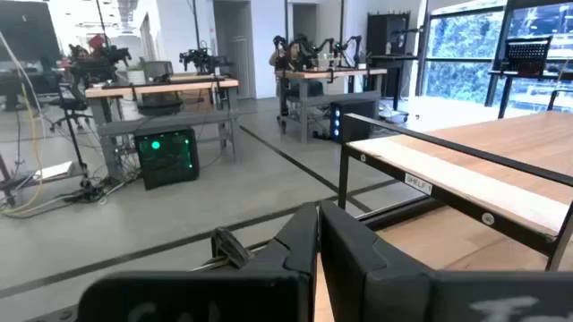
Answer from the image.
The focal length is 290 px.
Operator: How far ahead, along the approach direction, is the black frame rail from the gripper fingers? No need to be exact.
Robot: 4 cm.
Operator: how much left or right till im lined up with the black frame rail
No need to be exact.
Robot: 13 cm right.
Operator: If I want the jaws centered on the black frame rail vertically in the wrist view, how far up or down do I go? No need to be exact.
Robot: 4 cm down.
